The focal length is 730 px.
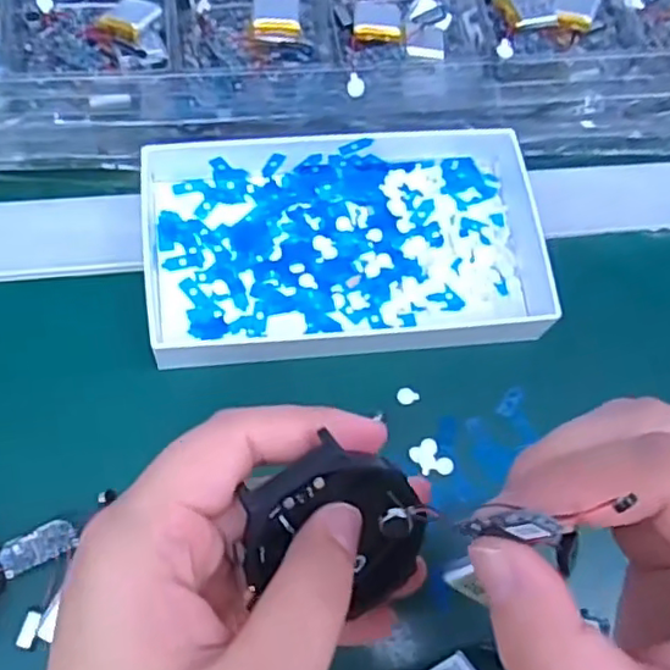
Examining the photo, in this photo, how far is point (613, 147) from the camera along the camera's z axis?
0.382m

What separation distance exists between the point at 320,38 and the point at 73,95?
0.113m

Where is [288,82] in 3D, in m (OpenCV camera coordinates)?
(-0.022, -0.116, 0.337)

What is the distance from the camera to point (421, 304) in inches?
13.28

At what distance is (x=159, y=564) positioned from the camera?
159 millimetres

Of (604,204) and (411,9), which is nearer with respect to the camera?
(411,9)

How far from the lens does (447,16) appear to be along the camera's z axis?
354mm

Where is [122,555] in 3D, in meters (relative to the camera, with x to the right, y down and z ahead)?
(-0.048, 0.049, 0.159)

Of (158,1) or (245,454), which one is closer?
(245,454)

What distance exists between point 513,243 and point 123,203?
0.604 feet

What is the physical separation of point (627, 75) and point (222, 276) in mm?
217

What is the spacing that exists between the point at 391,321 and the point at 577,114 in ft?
0.465

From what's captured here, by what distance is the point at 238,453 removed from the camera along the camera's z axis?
17.7 centimetres

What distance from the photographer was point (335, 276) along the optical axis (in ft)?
1.101

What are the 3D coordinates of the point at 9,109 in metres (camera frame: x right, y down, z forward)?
(-0.142, -0.098, 0.314)

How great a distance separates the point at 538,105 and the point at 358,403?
0.560 feet

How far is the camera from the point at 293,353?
0.319 m

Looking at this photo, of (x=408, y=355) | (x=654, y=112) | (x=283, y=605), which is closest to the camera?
(x=283, y=605)

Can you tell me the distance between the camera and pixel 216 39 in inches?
12.88

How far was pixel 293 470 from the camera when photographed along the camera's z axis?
0.587 feet

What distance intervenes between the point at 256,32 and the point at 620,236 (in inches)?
7.89

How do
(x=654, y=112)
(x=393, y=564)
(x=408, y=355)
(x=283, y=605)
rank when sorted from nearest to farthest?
(x=283, y=605) → (x=393, y=564) → (x=408, y=355) → (x=654, y=112)

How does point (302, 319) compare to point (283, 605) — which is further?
point (302, 319)
